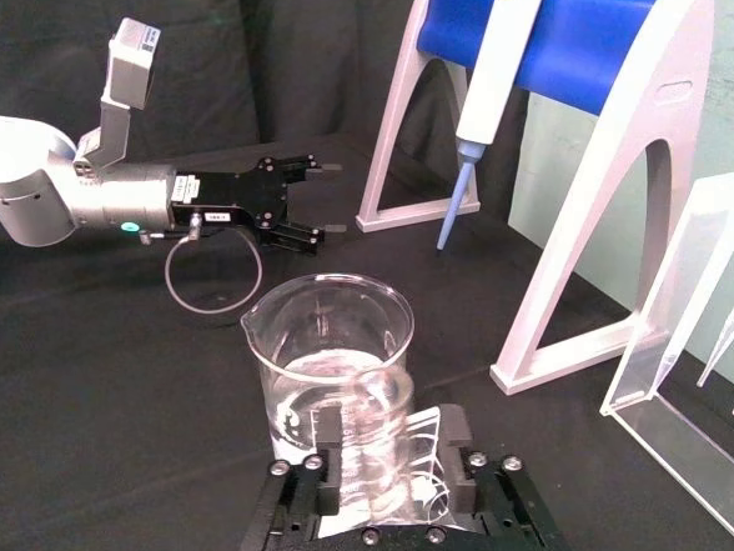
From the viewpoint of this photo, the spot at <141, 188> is 40.2 centimeters away.
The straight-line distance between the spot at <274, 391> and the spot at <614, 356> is 30.9 centimeters.
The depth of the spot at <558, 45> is 34.1 centimeters.
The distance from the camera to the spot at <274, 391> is 26.7 centimeters.
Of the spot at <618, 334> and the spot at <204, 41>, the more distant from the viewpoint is the spot at <204, 41>.
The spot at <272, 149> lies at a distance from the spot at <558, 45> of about 57.0 centimeters.
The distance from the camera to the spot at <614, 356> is 42.7 centimeters.
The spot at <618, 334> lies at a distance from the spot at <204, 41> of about 68.4 centimeters.
